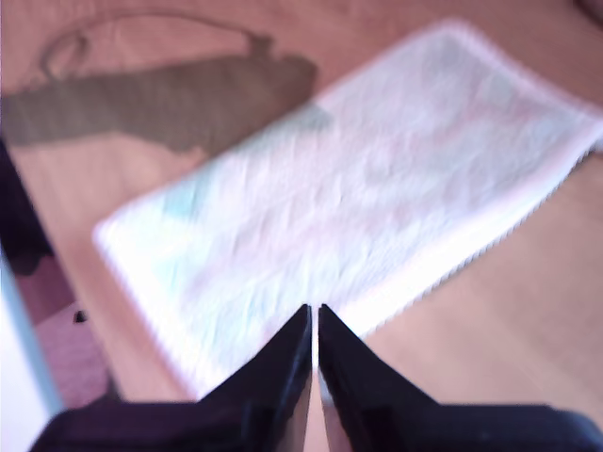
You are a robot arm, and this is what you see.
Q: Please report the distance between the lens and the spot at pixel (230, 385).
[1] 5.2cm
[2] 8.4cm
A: [2]
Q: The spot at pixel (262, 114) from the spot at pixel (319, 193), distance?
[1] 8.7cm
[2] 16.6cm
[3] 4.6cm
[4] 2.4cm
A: [1]
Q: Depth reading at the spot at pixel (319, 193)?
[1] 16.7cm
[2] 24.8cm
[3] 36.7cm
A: [2]
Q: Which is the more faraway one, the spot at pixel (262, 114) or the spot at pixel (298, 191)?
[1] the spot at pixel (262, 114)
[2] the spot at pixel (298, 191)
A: [1]
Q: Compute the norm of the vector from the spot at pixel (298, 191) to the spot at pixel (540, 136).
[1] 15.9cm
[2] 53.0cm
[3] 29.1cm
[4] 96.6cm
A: [1]
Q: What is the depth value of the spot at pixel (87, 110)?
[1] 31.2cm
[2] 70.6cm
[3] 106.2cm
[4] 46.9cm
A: [1]
